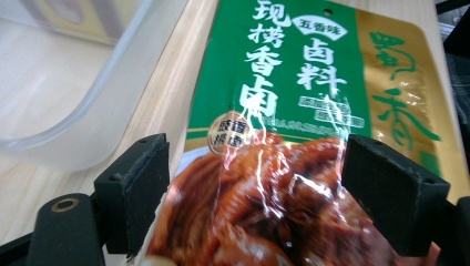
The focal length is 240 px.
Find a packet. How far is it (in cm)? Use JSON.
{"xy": [277, 83], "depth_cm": 15.2}
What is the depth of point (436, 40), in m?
0.193
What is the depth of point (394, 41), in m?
0.178
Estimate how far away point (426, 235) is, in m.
0.066
